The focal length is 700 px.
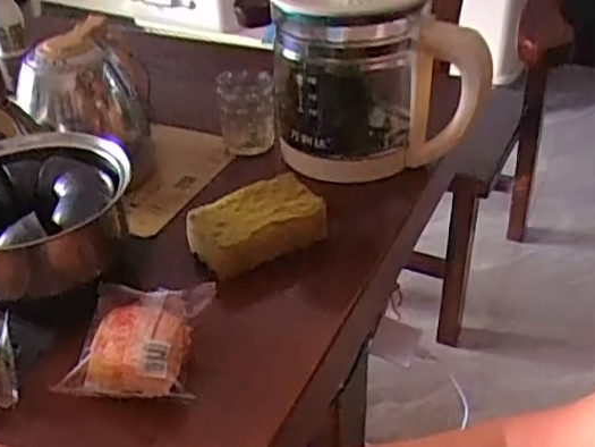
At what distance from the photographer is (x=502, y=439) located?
1.282 ft

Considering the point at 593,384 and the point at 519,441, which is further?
the point at 593,384

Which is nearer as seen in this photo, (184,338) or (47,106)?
(184,338)

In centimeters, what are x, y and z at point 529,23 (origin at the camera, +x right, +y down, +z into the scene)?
(42.6, -36.7, 129.3)

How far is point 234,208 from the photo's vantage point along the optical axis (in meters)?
0.61

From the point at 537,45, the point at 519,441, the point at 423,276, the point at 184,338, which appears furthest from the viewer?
the point at 423,276

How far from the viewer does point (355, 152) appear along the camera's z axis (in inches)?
28.09

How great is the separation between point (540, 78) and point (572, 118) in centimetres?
114.7

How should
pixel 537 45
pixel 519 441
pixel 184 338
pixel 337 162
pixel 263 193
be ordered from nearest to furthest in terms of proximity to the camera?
1. pixel 519 441
2. pixel 184 338
3. pixel 263 193
4. pixel 337 162
5. pixel 537 45

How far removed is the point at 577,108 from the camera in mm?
2702

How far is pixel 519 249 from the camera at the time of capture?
1.94 m

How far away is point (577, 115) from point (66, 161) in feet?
8.09

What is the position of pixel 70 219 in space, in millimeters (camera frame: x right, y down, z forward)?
(-179, -3, 545)

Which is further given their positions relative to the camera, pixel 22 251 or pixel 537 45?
pixel 537 45

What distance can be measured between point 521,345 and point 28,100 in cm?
121.8

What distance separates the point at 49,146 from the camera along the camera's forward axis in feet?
1.95

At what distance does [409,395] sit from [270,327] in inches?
30.18

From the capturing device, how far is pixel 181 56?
1005 millimetres

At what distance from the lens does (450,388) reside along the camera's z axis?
1.43m

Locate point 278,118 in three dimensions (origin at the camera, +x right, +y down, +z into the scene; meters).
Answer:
(-0.021, -0.111, 0.739)

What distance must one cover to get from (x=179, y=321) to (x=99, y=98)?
0.977ft

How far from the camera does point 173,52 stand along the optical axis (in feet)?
3.35

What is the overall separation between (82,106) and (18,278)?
0.737ft
